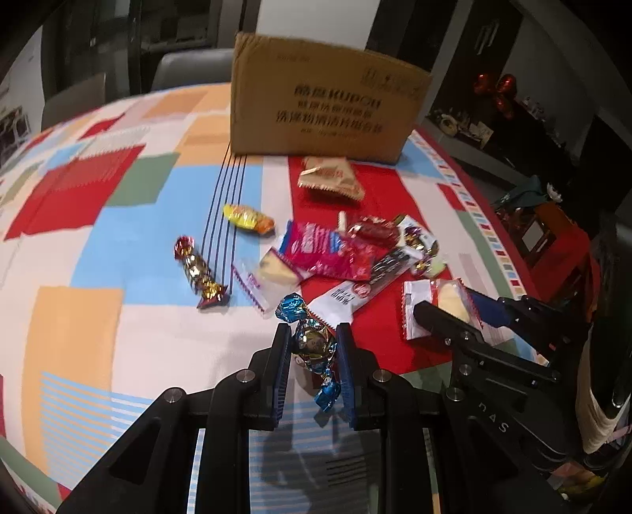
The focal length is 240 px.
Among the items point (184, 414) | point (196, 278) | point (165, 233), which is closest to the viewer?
point (184, 414)

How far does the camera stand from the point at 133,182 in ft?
0.710

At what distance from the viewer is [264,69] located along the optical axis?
0.180 metres

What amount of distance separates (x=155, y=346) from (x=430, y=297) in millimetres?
196

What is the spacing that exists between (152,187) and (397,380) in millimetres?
282

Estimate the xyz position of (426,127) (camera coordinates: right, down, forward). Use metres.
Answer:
(1.131, -1.408, 1.938)

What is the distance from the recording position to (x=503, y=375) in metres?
0.083

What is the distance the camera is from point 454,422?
0.167ft

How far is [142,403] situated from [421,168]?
17.76 inches

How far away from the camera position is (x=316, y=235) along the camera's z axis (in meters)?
0.178

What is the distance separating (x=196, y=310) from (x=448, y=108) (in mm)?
2769

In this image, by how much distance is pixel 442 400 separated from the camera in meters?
0.062

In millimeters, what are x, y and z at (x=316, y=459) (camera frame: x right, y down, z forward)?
(2, 116, 115)

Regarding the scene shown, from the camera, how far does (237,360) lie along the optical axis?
0.471 feet

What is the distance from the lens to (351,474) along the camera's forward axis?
11.1cm

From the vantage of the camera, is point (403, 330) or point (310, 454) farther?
point (403, 330)

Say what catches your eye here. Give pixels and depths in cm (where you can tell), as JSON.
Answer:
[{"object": "red-gold twisted candy", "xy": [197, 273], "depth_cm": 15.4}, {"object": "colourful patchwork tablecloth", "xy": [79, 253]}, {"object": "yellow candy", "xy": [248, 218], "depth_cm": 18.9}, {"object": "blue foil-wrapped candy", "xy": [311, 342], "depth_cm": 11.2}]

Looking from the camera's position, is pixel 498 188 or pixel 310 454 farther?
pixel 498 188
